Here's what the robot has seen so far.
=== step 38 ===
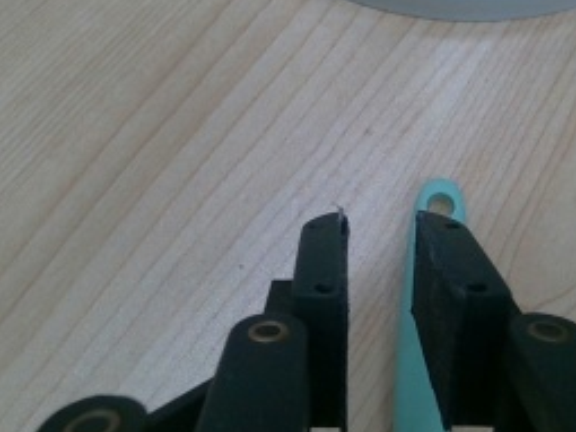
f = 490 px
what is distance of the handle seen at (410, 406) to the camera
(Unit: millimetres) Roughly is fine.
128
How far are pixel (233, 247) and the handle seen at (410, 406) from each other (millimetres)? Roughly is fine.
68
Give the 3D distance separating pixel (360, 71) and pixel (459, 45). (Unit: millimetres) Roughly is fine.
33
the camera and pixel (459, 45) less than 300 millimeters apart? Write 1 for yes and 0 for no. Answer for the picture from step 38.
1
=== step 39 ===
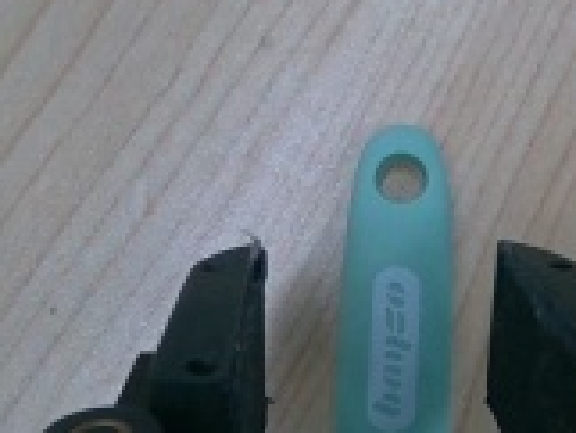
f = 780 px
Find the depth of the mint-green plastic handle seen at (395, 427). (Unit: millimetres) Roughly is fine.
116
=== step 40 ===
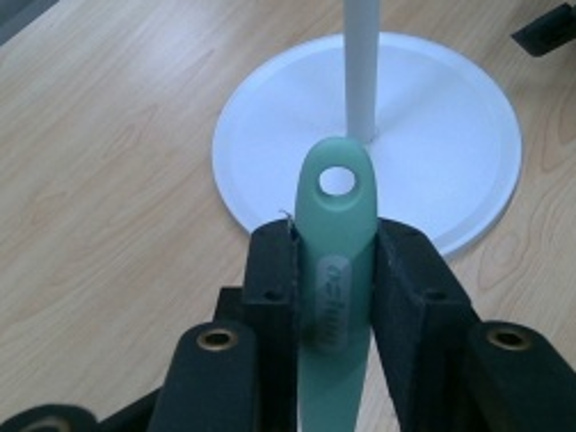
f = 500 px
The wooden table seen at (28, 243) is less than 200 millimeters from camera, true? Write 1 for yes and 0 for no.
0
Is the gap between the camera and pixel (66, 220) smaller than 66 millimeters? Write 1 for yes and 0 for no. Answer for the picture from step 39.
0
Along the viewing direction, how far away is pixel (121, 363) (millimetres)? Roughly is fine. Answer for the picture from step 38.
148
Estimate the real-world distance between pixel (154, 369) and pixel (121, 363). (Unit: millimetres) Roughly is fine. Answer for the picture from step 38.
11
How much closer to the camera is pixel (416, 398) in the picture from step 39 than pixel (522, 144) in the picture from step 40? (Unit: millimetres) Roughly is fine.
218
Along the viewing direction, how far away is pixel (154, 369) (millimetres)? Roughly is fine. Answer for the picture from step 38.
146
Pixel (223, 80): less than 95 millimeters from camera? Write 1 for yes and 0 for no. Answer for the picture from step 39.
0
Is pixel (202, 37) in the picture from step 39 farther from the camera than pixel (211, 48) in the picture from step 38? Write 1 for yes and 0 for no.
0
